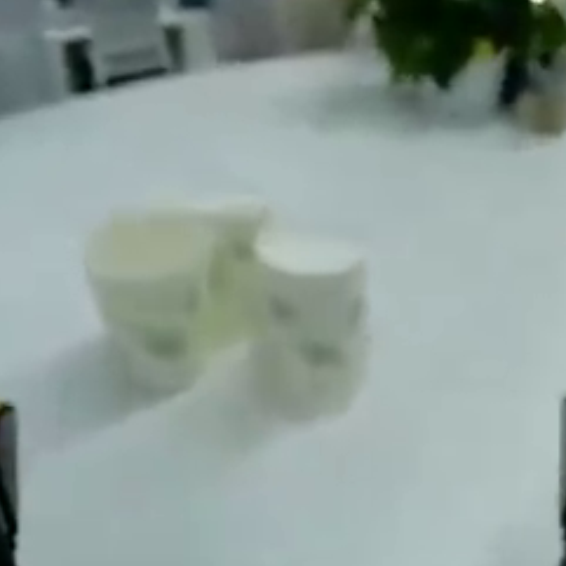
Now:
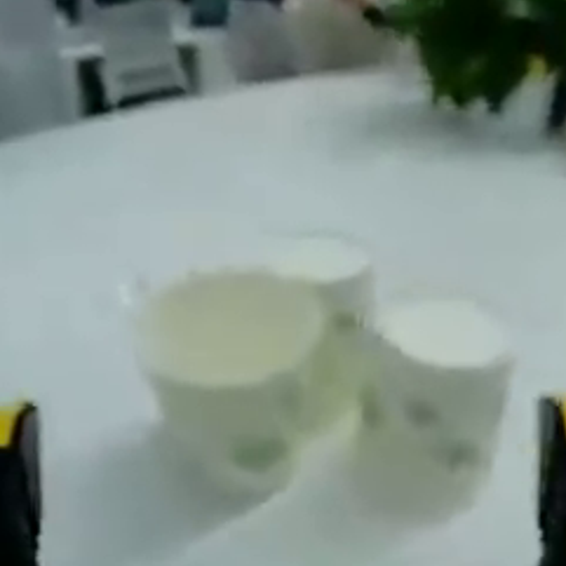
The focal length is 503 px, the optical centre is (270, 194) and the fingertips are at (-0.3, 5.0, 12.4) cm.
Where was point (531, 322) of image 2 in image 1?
[471, 295]
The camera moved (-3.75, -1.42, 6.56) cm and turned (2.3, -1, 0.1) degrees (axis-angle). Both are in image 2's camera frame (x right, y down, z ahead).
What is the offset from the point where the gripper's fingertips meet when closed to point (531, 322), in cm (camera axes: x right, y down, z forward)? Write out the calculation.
In image 1: (471, 295)
Lens distortion: too large to triangulate
Depth by eye: about 29.3 cm
Right of the camera: about 17.3 cm
Down from the camera: about 8.5 cm
From the fingertips = (right, down, depth) - fingertips = (17.3, 8.5, 29.3) - (-0.3, 5.0, 12.4) = (17.6, 3.5, 16.9) cm
Between the fingers? no
